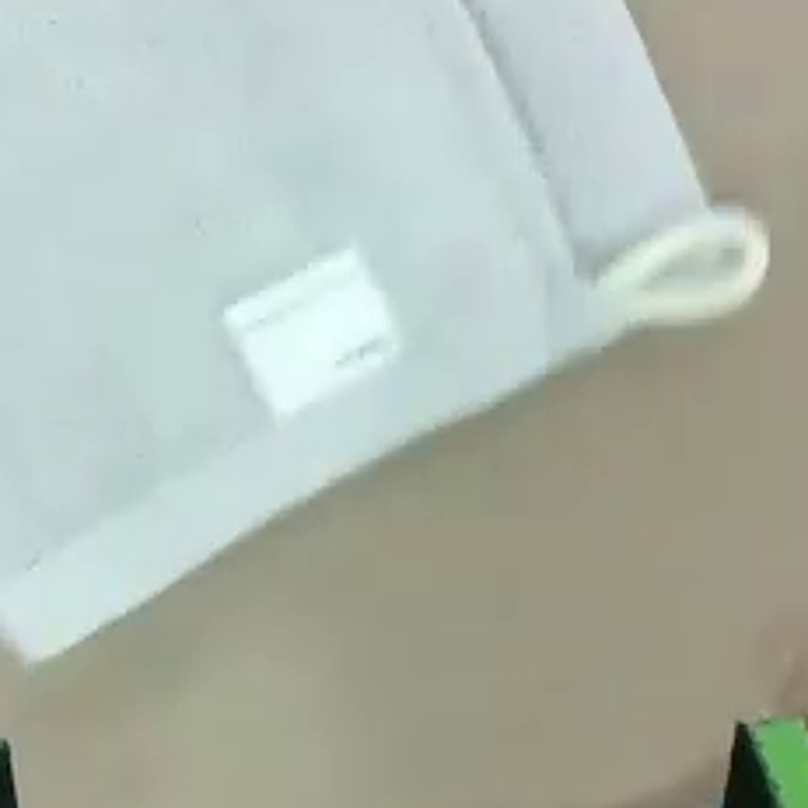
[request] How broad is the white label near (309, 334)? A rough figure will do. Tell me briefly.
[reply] The white label near (309, 334): about 3 centimetres.
